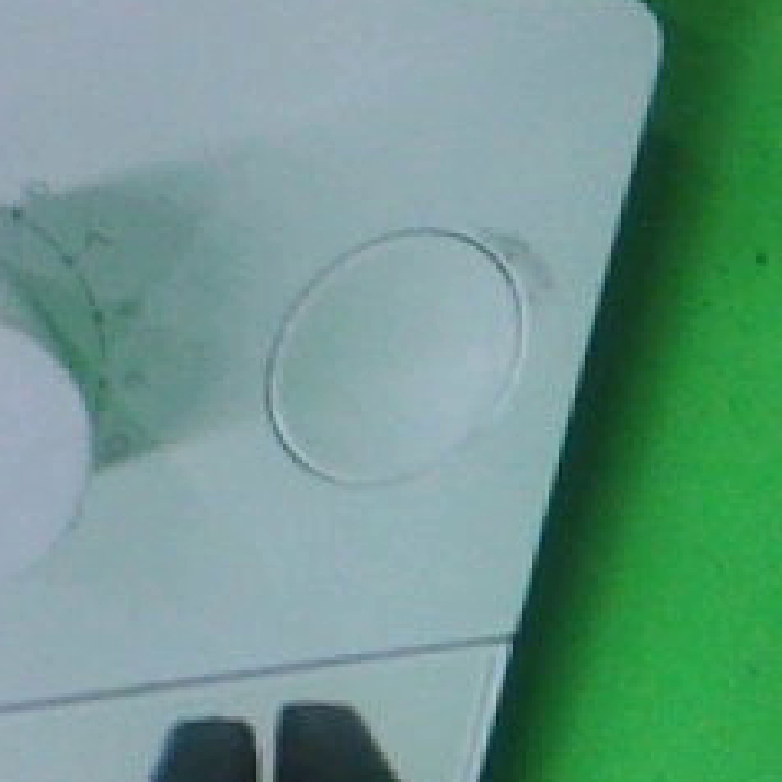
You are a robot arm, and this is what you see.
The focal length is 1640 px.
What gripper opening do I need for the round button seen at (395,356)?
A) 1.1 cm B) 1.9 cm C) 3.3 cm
C
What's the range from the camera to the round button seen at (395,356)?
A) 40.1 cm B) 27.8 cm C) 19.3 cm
C
